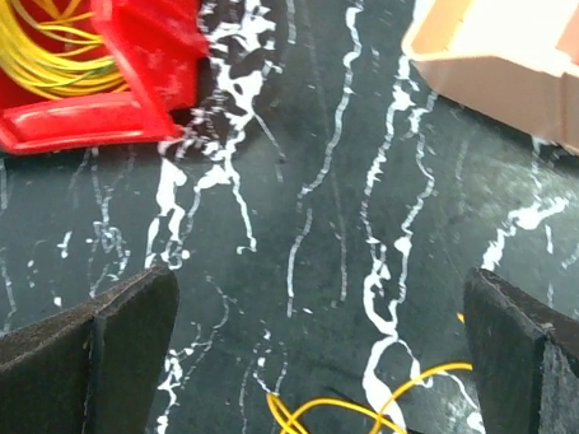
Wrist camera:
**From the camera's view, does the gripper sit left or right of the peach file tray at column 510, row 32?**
Left

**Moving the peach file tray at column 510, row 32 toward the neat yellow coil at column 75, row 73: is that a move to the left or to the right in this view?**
Left

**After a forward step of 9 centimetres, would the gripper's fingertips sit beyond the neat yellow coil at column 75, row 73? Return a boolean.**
False

